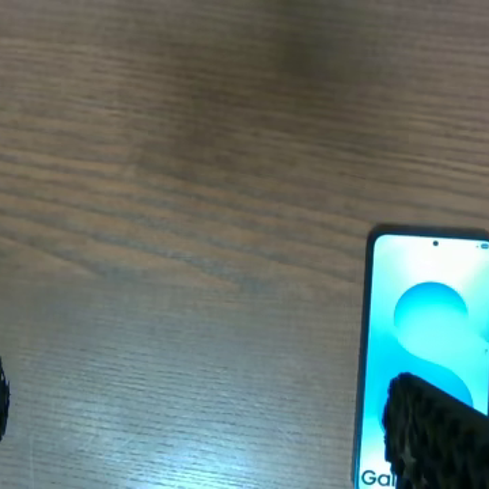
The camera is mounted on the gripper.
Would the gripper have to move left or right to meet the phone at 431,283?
right
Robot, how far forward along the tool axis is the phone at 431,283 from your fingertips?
0.151 meters
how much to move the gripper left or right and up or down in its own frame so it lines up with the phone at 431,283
right by 0.139 meters, down by 0.061 meters
